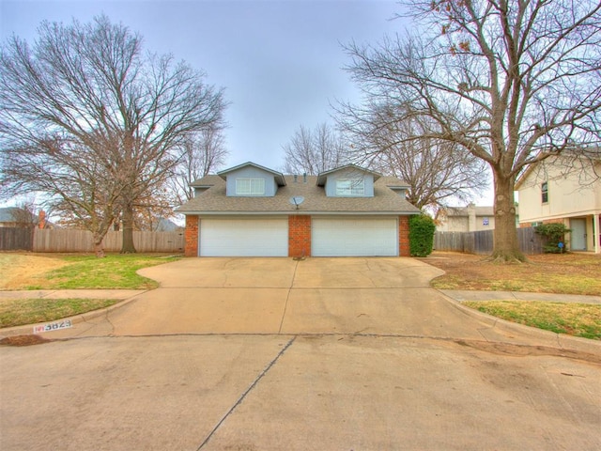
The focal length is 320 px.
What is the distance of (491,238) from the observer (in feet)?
74.2

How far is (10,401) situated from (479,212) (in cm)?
4668

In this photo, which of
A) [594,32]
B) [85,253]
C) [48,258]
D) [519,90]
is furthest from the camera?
[85,253]

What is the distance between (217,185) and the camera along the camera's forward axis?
1928 cm

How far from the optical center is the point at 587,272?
10.5 metres

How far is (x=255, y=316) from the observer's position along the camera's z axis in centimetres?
649

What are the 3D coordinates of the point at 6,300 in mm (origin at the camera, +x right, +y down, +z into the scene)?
(-6760, 1714, 7238)

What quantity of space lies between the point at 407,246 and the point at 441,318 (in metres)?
10.2

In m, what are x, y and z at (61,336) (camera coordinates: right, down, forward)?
(-4.16, 1.94, 5.48)

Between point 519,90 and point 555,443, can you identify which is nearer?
point 555,443

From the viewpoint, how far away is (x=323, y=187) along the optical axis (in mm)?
19266

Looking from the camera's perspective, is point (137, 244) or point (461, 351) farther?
point (137, 244)

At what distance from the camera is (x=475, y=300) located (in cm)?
701

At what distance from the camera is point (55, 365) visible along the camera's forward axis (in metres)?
4.23

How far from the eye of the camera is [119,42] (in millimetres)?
20531

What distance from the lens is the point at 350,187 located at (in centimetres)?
1722

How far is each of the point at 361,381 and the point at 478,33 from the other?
515 inches

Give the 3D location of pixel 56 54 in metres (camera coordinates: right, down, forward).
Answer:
(-14.30, -10.06, 18.50)

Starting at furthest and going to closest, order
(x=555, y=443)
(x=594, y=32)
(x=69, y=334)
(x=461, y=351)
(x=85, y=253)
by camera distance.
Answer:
(x=85, y=253) → (x=594, y=32) → (x=69, y=334) → (x=461, y=351) → (x=555, y=443)

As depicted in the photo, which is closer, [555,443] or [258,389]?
[555,443]

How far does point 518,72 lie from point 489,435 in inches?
503

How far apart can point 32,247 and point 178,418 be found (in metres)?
27.5

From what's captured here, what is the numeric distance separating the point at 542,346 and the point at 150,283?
911 cm
